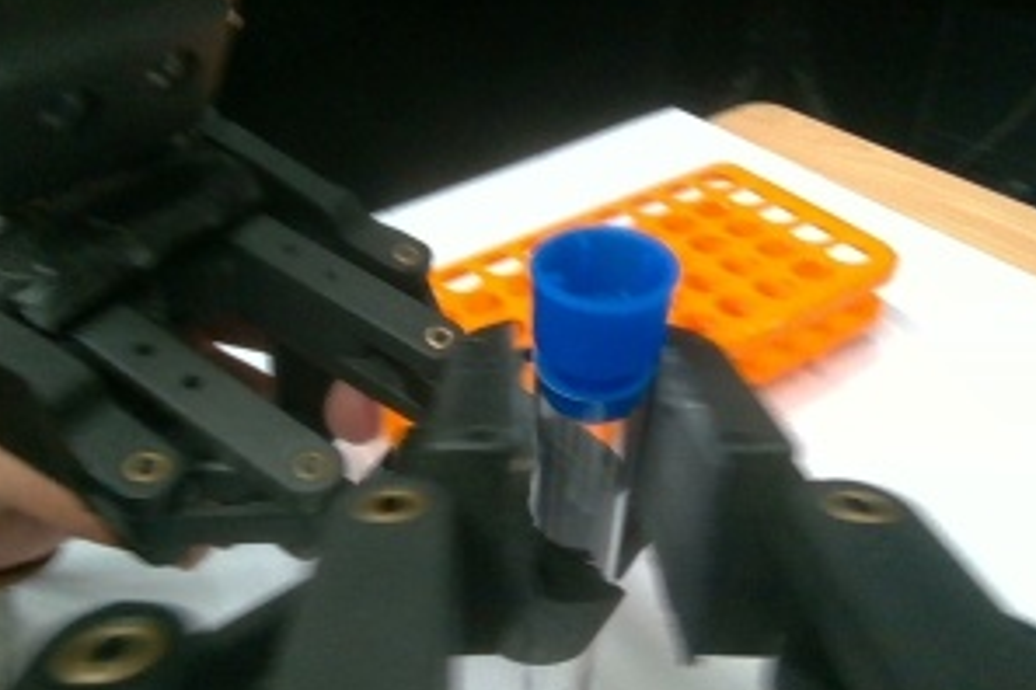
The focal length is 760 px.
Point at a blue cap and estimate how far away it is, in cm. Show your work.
Position in the image: (605, 270)
Endpoints: (605, 228), (605, 419)
Size in the image = 419 - 228 = 191 px
True size ≈ 2.0 cm
Distance from the camera = focal length * true size / size in the image = 760 * 2.0 / 191 = 8.0 cm
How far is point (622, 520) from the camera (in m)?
0.094
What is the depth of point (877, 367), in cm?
35.8
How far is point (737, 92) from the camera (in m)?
1.579
